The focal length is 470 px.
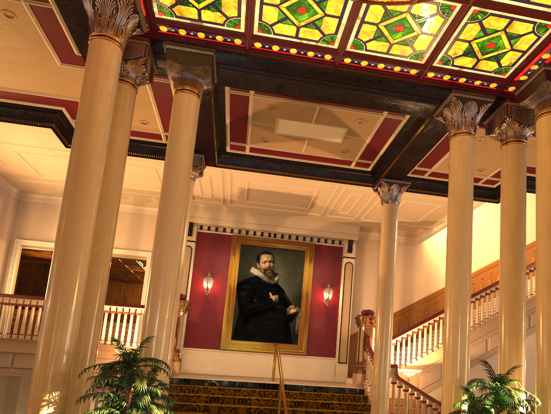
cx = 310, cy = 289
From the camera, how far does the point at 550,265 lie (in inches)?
226

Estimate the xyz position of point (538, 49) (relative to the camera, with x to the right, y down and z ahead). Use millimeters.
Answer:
(2894, -3129, 6081)

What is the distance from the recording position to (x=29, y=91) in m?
7.94

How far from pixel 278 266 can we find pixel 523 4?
9.83 m

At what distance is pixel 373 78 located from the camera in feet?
22.4

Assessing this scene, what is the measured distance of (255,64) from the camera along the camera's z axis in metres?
6.57

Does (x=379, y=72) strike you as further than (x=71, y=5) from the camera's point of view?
Yes

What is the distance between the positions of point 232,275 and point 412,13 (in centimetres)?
944

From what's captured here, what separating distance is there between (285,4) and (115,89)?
2.24 meters

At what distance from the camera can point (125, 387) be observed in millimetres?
4717

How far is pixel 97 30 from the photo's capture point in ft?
17.0

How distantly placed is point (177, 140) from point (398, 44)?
3157 mm

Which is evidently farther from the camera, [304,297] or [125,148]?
[304,297]

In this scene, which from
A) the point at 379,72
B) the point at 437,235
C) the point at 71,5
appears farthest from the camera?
the point at 437,235

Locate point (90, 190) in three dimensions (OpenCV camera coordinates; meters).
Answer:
(-2.37, -1.06, 4.95)

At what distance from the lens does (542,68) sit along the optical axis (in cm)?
597

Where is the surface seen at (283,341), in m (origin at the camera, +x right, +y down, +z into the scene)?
(-0.83, 1.52, 13.93)

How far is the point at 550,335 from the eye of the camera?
18.4ft

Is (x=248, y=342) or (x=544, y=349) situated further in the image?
(x=248, y=342)

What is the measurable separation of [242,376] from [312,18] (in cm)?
966

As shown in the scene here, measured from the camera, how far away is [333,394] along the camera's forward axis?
9.85 meters

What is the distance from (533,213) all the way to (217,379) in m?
12.4

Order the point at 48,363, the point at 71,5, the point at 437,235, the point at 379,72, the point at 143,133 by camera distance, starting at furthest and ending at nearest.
the point at 437,235 → the point at 143,133 → the point at 379,72 → the point at 71,5 → the point at 48,363
